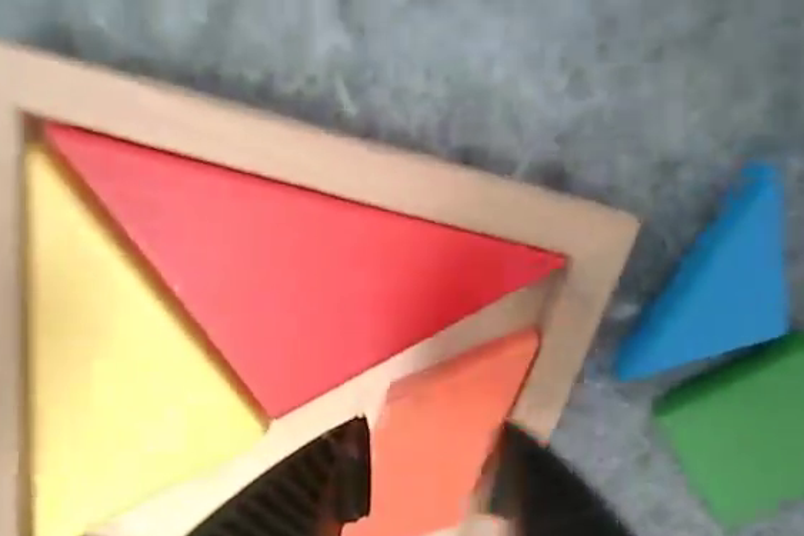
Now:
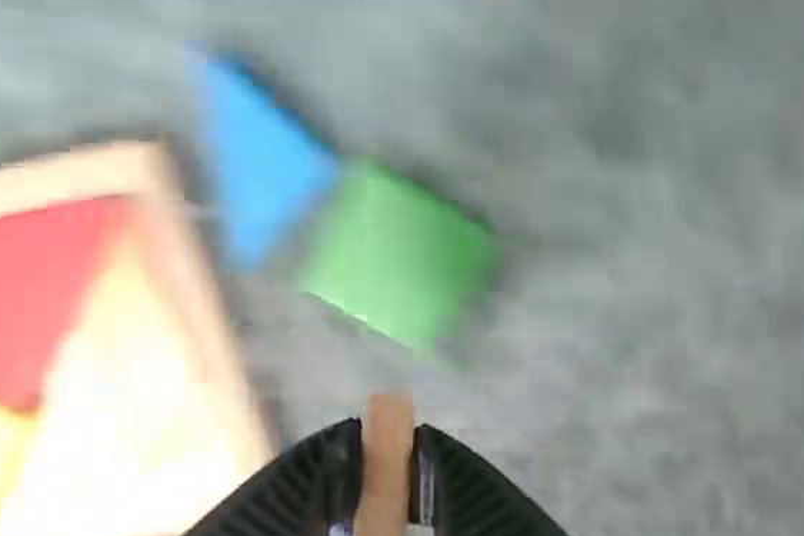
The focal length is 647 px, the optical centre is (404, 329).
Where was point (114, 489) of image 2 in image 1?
hidden
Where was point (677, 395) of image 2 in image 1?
out of view
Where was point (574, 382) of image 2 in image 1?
out of view
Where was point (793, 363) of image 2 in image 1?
out of view
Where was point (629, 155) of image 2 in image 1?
out of view
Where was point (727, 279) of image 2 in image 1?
out of view
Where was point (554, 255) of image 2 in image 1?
out of view
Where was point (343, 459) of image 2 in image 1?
on the gripper
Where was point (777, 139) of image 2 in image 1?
out of view
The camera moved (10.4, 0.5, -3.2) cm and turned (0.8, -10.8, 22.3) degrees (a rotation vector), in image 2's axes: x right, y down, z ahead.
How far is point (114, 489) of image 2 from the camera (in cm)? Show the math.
In image 1: hidden, so can't triangulate
Depth ≈ 19.0 cm
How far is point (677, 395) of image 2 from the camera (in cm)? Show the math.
In image 1: out of view, so can't triangulate
Depth ≈ 17.0 cm
